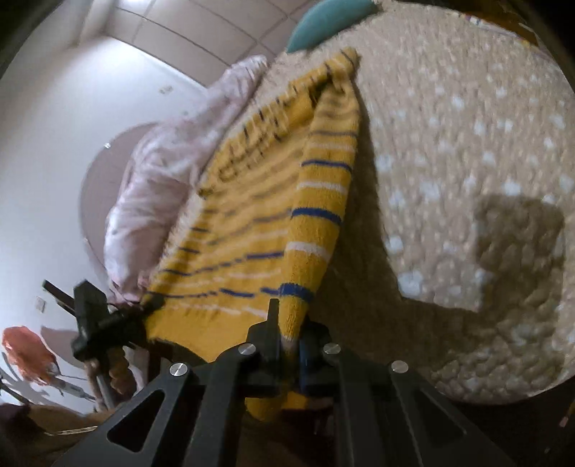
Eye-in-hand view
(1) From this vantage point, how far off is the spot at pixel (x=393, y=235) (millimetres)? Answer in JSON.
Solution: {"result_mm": 126}
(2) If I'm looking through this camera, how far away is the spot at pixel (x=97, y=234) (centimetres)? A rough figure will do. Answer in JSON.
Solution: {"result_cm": 112}
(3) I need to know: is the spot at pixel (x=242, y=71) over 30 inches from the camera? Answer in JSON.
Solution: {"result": true}
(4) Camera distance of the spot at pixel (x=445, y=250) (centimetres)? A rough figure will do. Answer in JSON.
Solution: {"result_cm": 10}
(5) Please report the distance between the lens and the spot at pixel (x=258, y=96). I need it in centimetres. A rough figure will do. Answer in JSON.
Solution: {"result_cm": 79}
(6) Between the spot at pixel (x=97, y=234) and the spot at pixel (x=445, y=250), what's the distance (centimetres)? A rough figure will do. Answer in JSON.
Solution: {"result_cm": 171}
